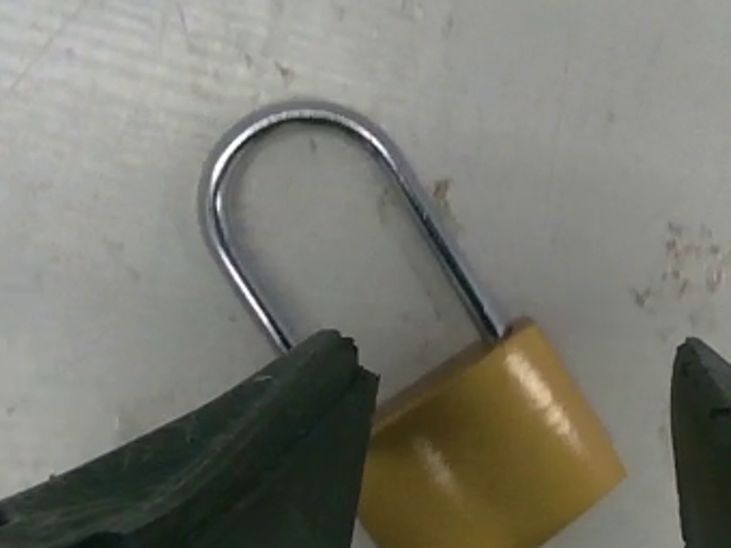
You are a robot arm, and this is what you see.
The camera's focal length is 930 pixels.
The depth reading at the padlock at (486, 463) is 0.207 m.
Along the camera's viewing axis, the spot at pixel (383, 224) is 0.215 m out.
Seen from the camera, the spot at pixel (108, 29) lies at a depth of 0.205 m.
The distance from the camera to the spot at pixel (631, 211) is 0.220 m.
